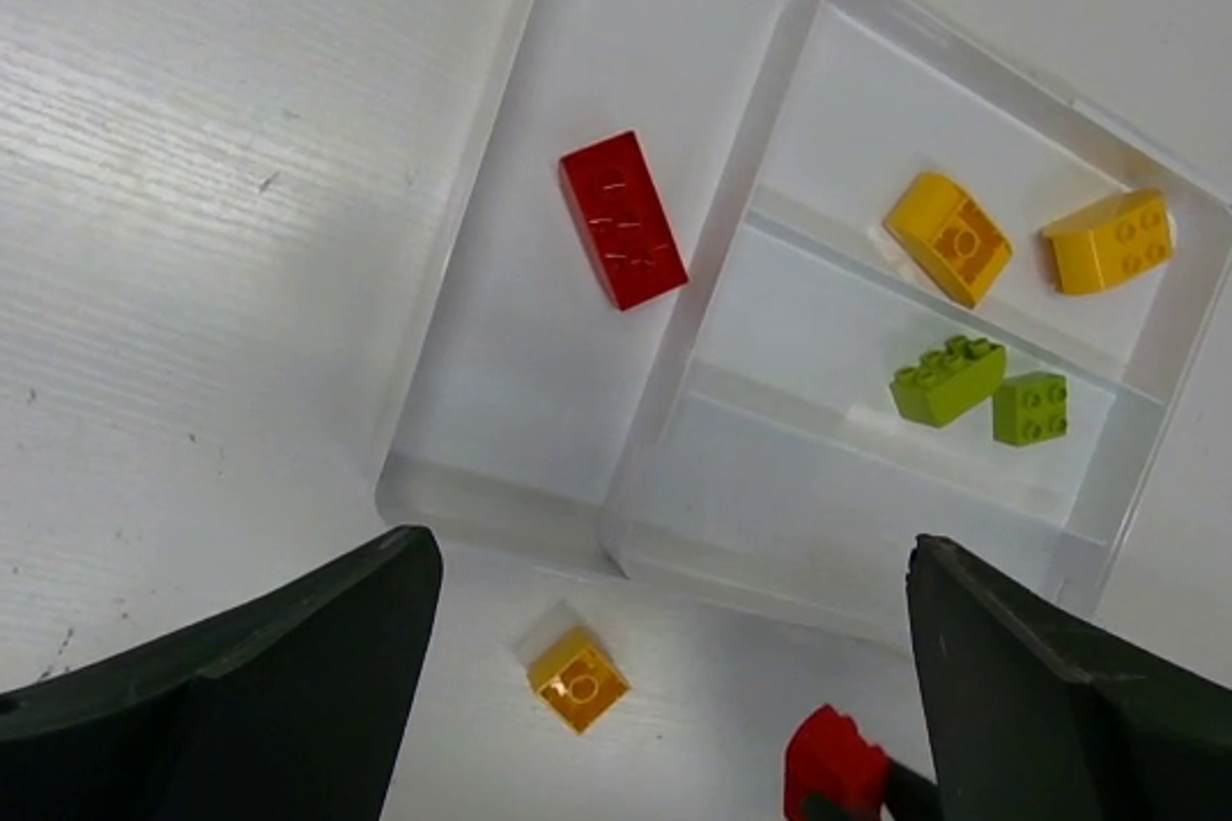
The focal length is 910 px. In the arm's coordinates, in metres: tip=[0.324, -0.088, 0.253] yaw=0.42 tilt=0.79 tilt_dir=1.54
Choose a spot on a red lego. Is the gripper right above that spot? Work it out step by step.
Red lego: at (624, 219)
Where the gripper would land: (451, 389)
Error right in the picture ≈ 0.066 m
Error up in the picture ≈ 0.068 m
Picture right, in the arm's axes = (cos(yaw), sin(yaw)) = (cos(0.42), sin(0.42)) = (0.913, 0.408)
Picture up, in the arm's axes = (-sin(yaw), cos(yaw)) = (-0.408, 0.913)
Move = error right × picture right + error up × picture up = 0.066 × (0.913, 0.408) + 0.068 × (-0.408, 0.913) = (0.033, 0.089) m
Goal = tip + move = (0.324, -0.088) + (0.033, 0.089) = (0.357, 0.001) m
Length of the move = √(0.033² + 0.089²) = 0.095 m
Lined up (within 0.02 m)? 0.095 ≥ 0.02, so no
